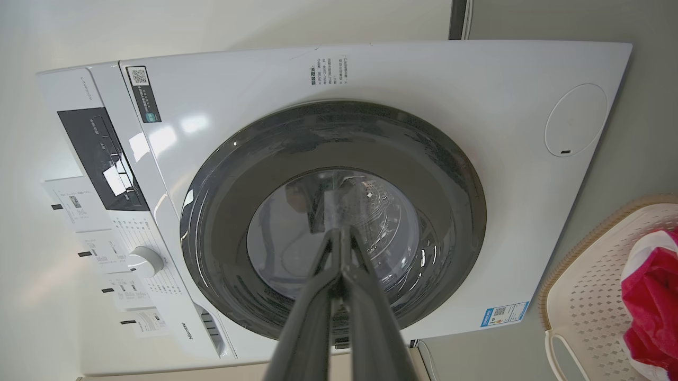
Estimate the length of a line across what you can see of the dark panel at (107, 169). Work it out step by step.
Actual size: about 15.4 cm
Edges: (80, 109), (126, 210)
Apparent size = sqrt((126 - 80)^2 + (210 - 109)^2) = 111 px
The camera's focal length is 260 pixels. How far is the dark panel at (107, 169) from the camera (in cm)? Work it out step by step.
Depth = focal length * actual size / apparent size = 260 * 15.4 / 111 = 36.1 cm
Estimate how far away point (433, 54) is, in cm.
32.7
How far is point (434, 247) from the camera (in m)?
0.44
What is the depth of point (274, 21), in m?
0.74
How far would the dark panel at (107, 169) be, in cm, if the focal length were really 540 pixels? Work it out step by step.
Depth = focal length * actual size / apparent size = 540 * 15.4 / 111 = 74.9 cm
